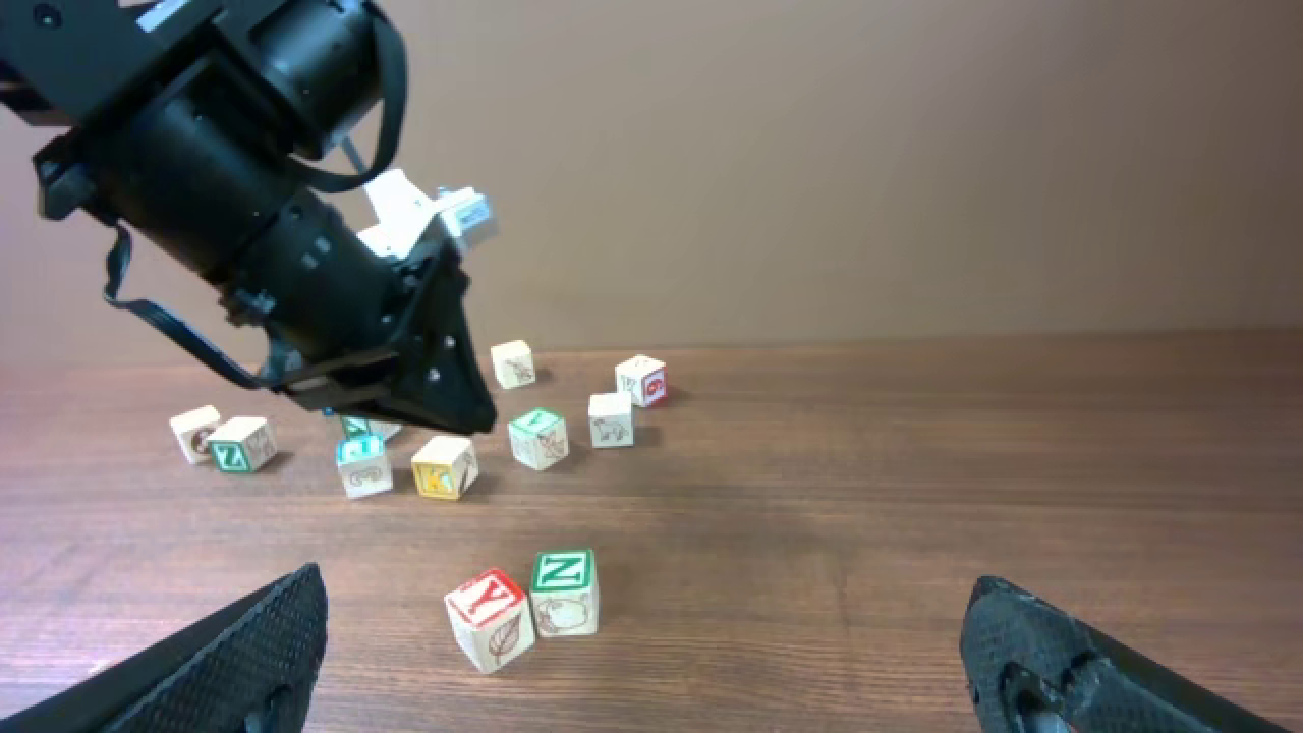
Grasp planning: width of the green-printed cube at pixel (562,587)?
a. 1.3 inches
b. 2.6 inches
a.
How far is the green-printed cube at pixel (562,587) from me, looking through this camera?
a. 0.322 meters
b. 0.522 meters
a.
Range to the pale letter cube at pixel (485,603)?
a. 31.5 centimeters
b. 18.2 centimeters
a.
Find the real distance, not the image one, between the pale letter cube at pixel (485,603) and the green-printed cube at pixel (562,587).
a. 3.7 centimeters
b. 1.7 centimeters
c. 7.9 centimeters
a.
